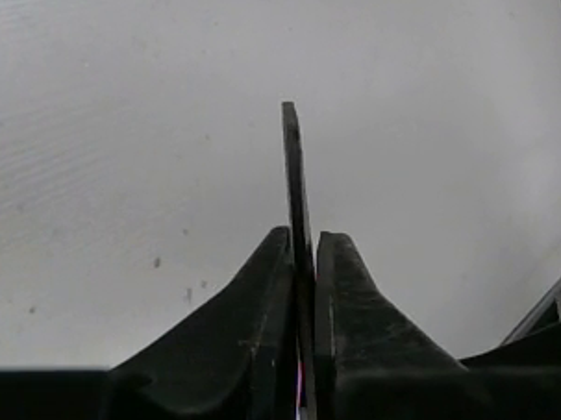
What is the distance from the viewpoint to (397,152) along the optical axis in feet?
1.78

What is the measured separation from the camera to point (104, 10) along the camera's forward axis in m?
0.39

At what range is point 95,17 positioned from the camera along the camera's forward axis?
38.3cm

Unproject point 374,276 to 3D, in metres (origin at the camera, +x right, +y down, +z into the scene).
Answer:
(0.067, 0.047, 0.514)

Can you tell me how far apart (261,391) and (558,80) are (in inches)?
28.77

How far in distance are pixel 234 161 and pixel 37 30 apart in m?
0.13

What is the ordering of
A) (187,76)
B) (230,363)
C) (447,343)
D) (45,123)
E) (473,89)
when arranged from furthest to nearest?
(473,89) → (447,343) → (187,76) → (45,123) → (230,363)

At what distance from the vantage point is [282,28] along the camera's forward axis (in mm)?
473

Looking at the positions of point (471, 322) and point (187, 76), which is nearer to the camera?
point (187, 76)

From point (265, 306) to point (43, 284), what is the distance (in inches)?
10.99

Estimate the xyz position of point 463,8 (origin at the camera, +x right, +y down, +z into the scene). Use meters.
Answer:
(0.162, -0.178, 0.621)

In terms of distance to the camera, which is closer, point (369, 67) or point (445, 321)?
point (369, 67)

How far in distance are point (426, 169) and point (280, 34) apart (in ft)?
0.56

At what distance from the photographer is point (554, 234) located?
696 millimetres

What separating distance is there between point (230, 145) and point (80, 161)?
97 millimetres

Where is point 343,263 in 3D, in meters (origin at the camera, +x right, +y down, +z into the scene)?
(0.011, 0.009, 0.120)

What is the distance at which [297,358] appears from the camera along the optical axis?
12.6 centimetres

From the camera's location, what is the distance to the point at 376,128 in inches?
20.79

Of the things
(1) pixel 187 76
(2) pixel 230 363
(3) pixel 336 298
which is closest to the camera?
(2) pixel 230 363

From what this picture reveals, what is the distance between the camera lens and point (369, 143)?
1.712ft

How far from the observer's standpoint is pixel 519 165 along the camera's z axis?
66.0cm

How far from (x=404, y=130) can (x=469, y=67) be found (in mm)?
116

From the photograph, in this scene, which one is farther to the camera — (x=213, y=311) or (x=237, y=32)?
(x=237, y=32)
